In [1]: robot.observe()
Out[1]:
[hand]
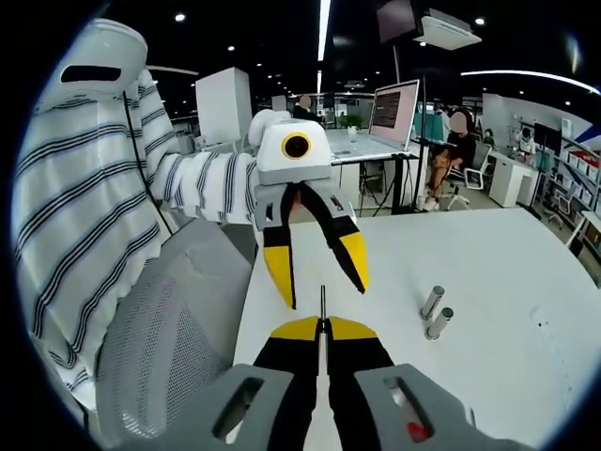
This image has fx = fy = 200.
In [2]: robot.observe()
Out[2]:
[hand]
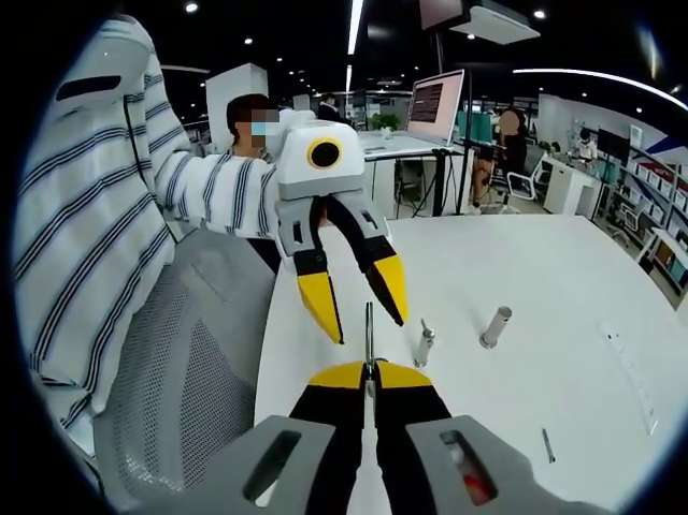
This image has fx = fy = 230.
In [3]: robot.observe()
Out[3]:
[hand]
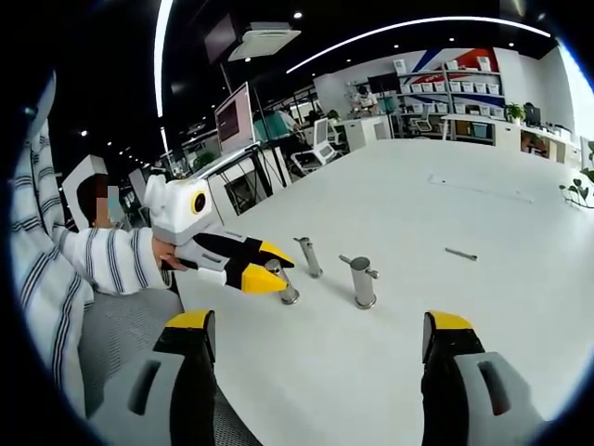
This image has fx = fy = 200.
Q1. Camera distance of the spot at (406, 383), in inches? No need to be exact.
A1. 5 inches

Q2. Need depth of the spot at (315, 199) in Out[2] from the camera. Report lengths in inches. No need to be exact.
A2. 8 inches

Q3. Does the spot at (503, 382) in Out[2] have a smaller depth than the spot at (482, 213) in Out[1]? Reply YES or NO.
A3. YES

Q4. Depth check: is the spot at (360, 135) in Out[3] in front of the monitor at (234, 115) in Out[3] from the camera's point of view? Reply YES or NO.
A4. NO

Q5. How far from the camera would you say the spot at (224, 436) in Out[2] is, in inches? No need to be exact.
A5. 7 inches

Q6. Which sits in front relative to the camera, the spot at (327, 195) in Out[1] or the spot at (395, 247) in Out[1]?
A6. The spot at (327, 195) in Out[1]

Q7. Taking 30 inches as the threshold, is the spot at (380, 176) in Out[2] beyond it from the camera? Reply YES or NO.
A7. YES

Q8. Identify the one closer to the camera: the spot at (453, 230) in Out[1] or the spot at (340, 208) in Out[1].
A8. The spot at (340, 208) in Out[1]

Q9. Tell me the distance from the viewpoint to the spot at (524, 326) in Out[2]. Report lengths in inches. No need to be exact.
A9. 11 inches

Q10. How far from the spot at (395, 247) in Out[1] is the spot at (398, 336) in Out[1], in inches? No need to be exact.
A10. 9 inches

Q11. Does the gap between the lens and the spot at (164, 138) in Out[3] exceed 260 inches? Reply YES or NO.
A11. NO

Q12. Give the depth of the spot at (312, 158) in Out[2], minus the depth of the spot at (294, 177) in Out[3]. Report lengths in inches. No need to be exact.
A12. -92 inches

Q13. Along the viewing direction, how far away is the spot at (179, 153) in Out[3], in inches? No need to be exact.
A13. 161 inches

